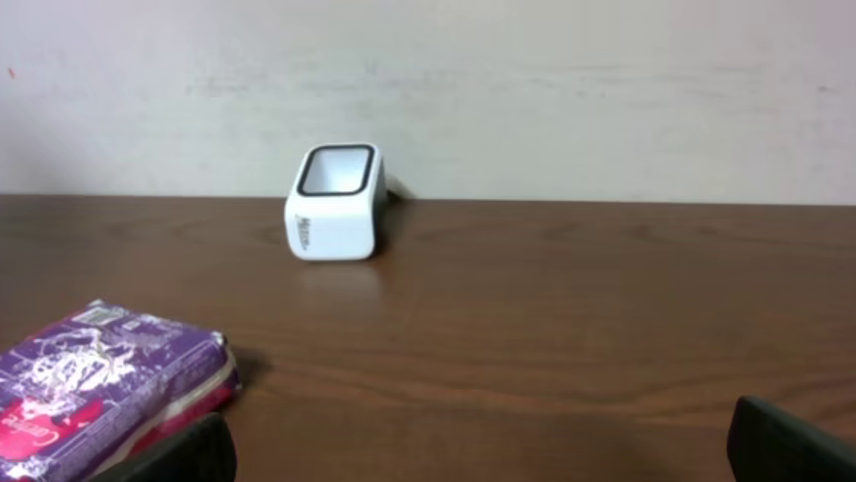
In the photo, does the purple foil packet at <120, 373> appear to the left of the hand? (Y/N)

Y.

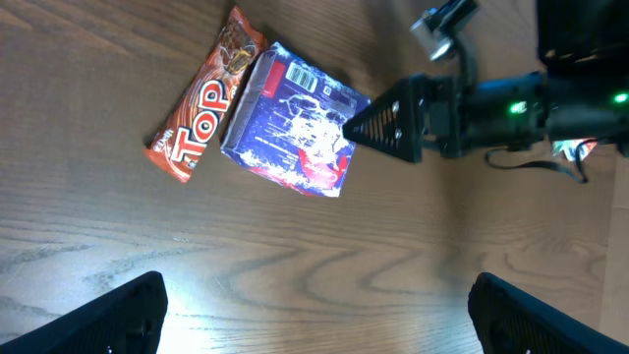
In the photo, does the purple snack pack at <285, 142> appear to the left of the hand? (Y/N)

Y.

